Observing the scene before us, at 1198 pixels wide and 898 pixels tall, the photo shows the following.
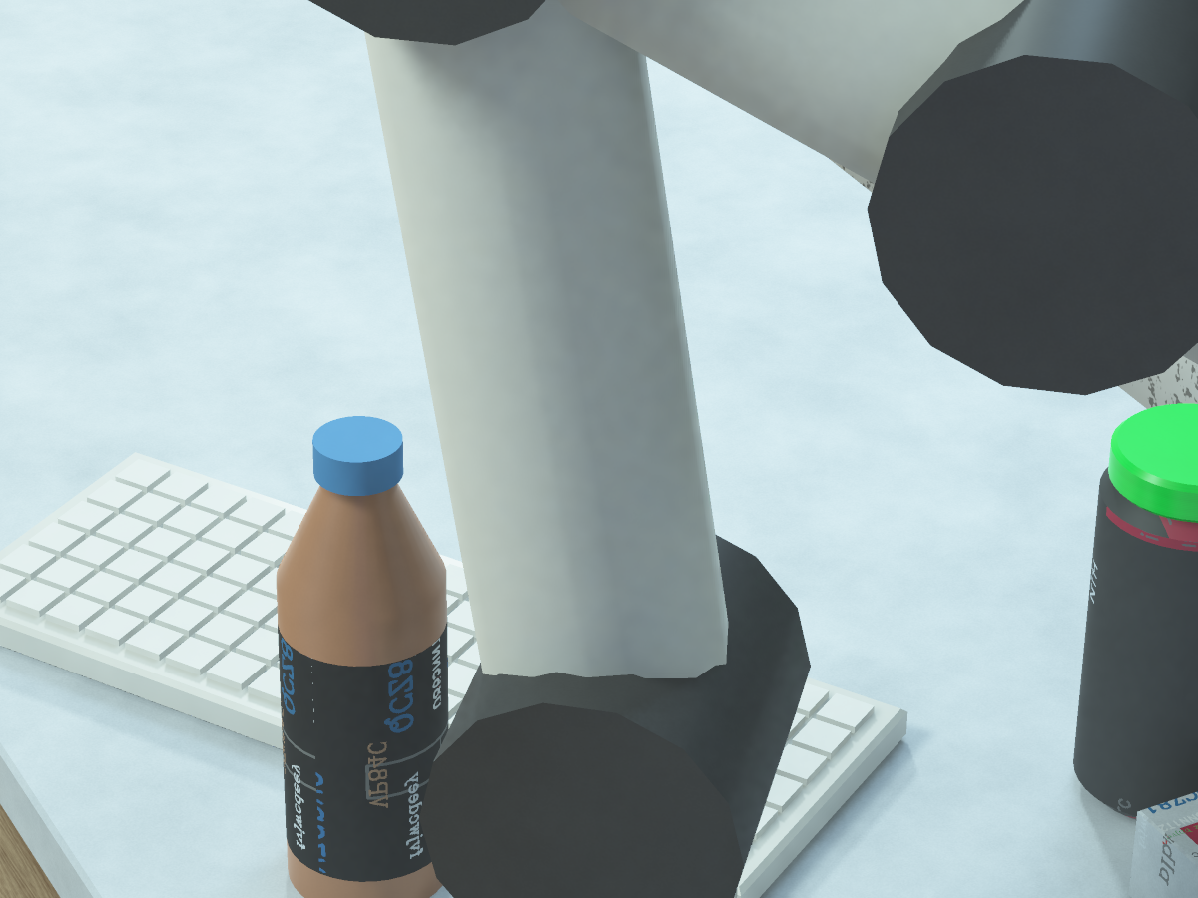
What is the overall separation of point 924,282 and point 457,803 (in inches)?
9.17

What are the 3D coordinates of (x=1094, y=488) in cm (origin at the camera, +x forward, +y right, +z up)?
(154.7, 20.7, -1.6)

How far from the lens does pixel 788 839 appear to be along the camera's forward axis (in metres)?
1.32

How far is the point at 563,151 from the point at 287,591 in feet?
0.95

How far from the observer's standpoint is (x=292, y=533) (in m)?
1.48

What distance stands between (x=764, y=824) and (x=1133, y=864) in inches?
5.14

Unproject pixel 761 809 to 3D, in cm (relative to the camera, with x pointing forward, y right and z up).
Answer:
(110.5, 4.8, -10.8)

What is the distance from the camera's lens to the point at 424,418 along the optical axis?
1590 mm

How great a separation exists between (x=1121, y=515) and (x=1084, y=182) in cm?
36.3

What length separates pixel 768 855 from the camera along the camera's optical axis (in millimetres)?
1307

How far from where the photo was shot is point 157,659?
140.6cm

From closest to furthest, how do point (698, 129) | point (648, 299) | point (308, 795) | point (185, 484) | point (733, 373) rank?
point (648, 299) < point (308, 795) < point (185, 484) < point (733, 373) < point (698, 129)

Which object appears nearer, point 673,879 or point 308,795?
point 673,879

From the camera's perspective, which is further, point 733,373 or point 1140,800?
point 733,373

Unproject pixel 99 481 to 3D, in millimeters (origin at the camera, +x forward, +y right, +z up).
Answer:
(1517, -204, -13)

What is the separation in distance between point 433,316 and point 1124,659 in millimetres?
374

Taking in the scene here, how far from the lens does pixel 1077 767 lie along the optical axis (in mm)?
1360

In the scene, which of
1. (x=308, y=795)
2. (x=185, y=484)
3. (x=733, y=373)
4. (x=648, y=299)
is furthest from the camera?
(x=733, y=373)

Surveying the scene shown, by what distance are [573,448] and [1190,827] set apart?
345 millimetres

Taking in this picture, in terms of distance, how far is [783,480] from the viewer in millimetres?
1550

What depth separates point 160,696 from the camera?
1.40m

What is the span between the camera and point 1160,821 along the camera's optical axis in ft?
4.22
